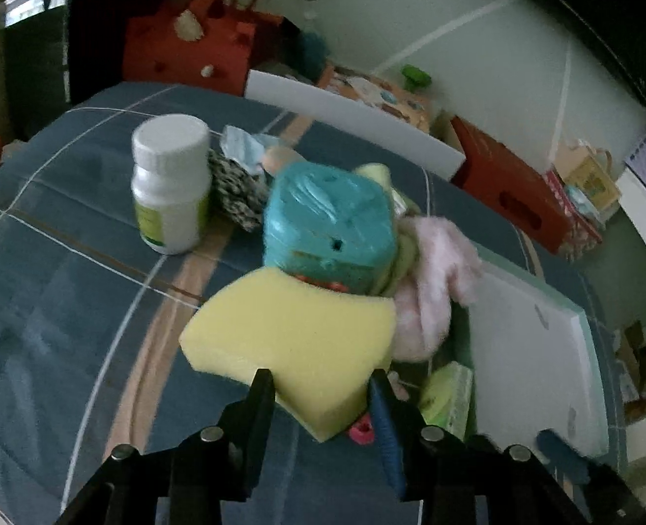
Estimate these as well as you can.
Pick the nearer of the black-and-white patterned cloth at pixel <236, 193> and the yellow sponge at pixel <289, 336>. the yellow sponge
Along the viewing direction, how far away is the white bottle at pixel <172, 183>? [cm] 17.0 cm
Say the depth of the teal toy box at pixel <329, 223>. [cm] 17.1 cm
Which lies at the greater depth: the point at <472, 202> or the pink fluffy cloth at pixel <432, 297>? the point at <472, 202>
